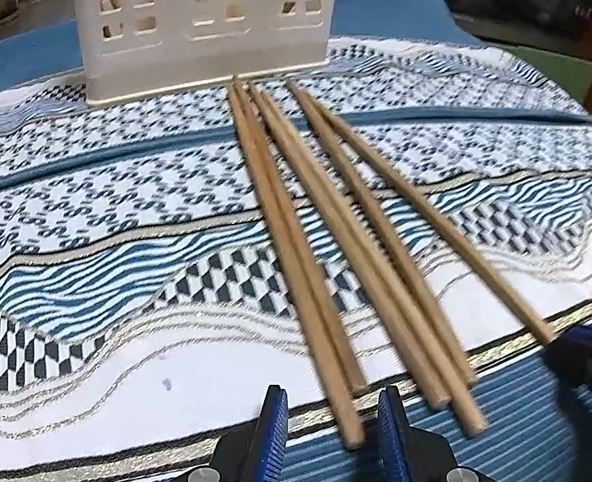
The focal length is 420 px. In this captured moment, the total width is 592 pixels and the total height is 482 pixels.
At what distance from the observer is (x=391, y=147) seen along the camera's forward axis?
0.245m

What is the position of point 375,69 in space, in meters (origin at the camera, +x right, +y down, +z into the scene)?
(0.062, -0.144, 0.324)

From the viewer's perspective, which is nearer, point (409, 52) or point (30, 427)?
point (30, 427)

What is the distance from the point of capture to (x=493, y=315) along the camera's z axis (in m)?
0.161

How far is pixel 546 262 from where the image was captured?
0.186 m

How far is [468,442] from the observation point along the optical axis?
12.2 centimetres

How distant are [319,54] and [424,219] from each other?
0.187 m

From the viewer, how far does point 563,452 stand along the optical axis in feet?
0.385

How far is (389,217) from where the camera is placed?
197mm

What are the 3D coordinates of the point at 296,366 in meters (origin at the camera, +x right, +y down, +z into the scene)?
(0.000, 0.043, 0.140)

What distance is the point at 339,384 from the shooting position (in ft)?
0.435

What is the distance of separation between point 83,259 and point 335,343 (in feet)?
0.375

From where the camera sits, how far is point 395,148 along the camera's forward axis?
0.805 feet

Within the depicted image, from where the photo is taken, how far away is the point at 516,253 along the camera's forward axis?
0.190 m

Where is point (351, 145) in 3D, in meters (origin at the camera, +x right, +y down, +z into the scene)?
(0.031, -0.056, 0.238)

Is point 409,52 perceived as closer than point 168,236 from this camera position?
No

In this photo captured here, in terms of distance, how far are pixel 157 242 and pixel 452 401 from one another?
135 millimetres

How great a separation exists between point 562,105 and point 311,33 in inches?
10.14

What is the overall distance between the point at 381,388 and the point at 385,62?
28.5 cm

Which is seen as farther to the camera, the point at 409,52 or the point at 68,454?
the point at 409,52

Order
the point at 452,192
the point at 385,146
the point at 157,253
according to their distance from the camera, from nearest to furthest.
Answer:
the point at 157,253 → the point at 452,192 → the point at 385,146

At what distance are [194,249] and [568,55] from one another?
1.122m

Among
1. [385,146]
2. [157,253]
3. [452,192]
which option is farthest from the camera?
[385,146]
